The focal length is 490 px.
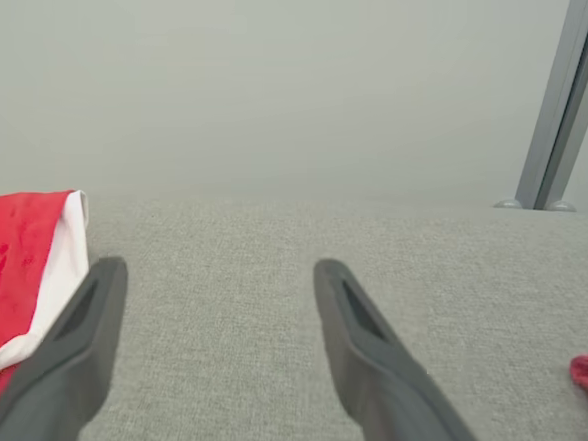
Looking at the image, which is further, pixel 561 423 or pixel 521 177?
pixel 521 177

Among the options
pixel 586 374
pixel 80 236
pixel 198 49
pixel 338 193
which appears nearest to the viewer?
pixel 586 374

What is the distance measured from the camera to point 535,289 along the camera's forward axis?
30.3 centimetres

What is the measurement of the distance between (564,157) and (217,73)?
18.54 inches

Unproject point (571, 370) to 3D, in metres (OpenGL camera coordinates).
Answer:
(0.130, -0.071, -0.242)

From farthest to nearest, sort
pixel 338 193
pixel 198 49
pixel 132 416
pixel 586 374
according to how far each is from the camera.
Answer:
1. pixel 338 193
2. pixel 198 49
3. pixel 586 374
4. pixel 132 416

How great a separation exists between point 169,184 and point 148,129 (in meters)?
0.09

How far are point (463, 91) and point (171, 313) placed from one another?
516 mm

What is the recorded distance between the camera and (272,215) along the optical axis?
0.40m

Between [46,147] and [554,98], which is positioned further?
[46,147]

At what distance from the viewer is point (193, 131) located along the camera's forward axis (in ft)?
2.28

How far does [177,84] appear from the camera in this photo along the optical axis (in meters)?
0.67

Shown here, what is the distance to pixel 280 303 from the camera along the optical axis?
283 millimetres

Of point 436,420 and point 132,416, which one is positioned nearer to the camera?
point 436,420

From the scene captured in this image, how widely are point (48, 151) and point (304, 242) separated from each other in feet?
1.83

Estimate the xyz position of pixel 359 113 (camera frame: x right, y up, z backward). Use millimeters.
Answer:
(85, 140, -670)

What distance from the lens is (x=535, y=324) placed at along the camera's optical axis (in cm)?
27.4

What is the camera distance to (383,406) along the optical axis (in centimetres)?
7.4

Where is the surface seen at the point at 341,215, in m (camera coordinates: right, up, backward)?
(0.037, 0.003, -0.398)

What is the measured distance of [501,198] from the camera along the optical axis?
706mm

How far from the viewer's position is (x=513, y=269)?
0.32 m

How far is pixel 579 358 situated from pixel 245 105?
1.726 ft
